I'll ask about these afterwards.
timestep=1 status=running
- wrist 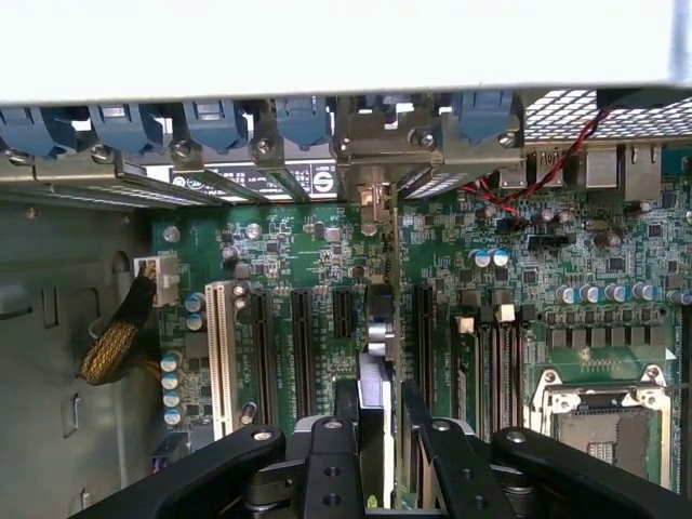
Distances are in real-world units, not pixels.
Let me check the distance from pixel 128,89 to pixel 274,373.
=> It's about 6.9 inches.
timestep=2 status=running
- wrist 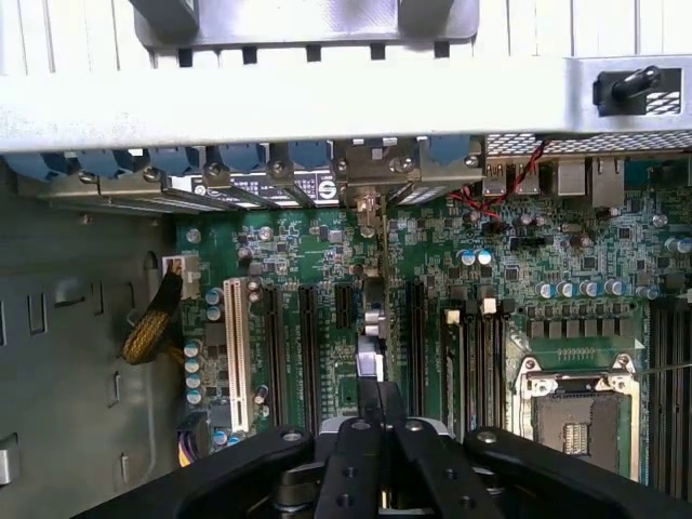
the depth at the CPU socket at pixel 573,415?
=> I'd say 9.8 inches.
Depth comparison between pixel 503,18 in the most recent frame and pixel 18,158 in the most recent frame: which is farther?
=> pixel 503,18 in the most recent frame
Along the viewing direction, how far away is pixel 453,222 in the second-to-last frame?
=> 8.6 inches.
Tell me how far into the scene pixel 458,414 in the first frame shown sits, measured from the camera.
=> Maybe 8.7 inches.
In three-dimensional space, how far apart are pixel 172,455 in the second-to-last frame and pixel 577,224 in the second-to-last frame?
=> Around 9.2 inches, point to point.
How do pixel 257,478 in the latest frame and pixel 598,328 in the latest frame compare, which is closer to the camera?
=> Pixel 257,478 in the latest frame.
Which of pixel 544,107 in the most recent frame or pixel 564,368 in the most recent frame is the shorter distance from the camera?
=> Pixel 544,107 in the most recent frame, I think.
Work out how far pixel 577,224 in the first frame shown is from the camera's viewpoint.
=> Somewhere near 8.6 inches.
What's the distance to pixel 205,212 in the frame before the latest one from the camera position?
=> About 8.5 inches from the camera.
